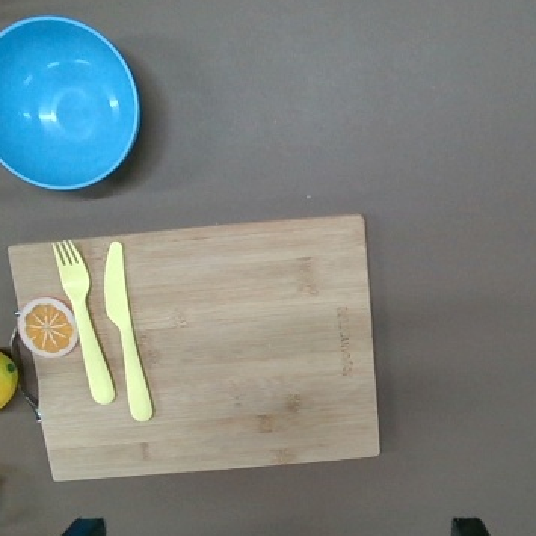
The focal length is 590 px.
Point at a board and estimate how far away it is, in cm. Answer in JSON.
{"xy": [236, 341], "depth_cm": 55.7}
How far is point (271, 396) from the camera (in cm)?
56.9
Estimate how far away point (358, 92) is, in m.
0.53
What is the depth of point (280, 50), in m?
0.52
